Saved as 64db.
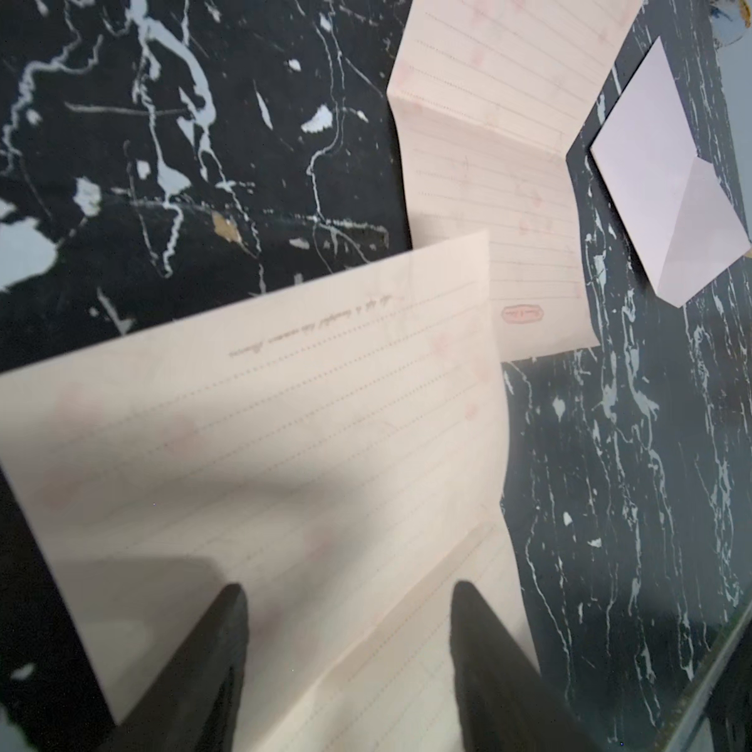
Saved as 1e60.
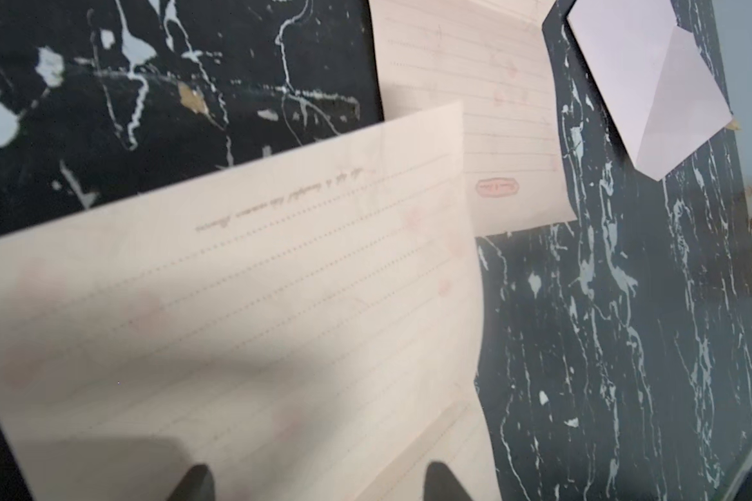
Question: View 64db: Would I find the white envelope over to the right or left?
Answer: Right

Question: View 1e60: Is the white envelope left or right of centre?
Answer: Right

